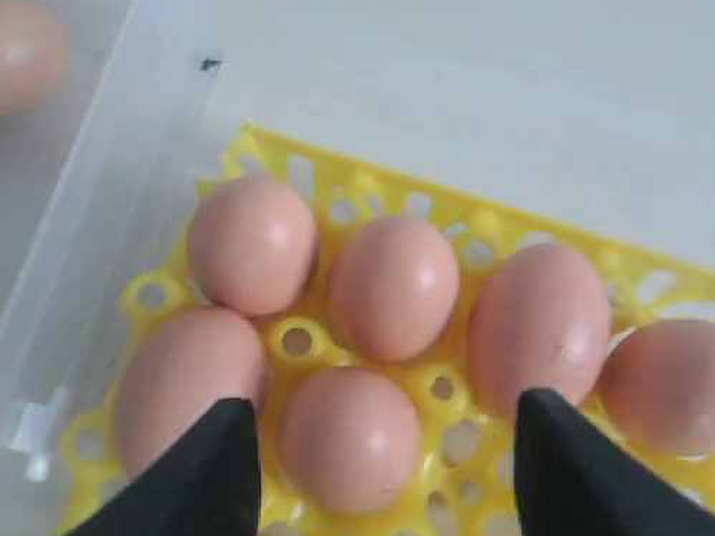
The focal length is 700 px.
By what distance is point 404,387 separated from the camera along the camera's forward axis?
8.41 inches

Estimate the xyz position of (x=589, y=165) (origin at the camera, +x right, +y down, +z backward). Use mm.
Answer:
(101, -44, -303)

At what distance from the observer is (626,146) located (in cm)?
30.7

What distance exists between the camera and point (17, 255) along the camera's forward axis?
27.5cm

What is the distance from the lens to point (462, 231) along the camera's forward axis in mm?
245

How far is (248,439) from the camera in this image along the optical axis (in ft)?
0.364

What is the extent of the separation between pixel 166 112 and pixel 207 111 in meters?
0.017

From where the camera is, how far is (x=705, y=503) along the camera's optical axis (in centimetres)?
21.9

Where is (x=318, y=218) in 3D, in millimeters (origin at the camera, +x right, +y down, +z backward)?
(-13, -16, -229)

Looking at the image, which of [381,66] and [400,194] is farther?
[381,66]

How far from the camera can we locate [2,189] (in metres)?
0.282

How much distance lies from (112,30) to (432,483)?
22.9 cm

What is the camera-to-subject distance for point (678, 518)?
7.7 cm

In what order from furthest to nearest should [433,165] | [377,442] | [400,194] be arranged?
[433,165] → [400,194] → [377,442]

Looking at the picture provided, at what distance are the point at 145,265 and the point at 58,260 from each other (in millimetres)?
65

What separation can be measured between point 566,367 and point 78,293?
160mm

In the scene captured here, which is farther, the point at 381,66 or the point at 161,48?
the point at 381,66

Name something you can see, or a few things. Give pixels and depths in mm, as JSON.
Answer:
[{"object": "egg", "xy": [347, 437], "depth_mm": 191}, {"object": "tray", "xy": [258, 151], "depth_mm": 264}]
